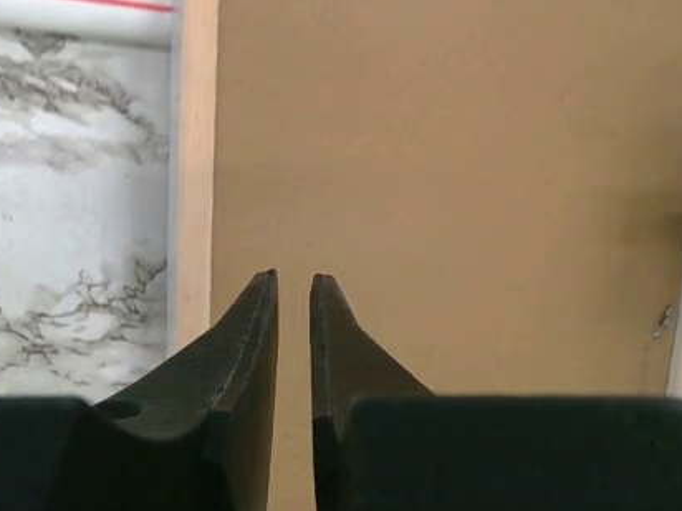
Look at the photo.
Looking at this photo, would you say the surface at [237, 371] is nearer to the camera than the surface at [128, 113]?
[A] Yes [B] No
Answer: A
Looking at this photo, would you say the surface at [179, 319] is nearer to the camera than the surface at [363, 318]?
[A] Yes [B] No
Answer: A
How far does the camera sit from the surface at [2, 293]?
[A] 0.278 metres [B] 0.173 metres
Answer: A
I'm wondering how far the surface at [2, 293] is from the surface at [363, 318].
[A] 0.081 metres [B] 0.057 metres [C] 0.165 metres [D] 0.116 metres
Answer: C
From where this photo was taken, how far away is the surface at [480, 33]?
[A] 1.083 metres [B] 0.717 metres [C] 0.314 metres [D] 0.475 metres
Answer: C
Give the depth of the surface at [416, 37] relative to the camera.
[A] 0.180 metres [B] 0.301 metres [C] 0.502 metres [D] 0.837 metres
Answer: B
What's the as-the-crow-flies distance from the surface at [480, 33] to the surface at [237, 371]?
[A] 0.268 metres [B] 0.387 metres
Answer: A
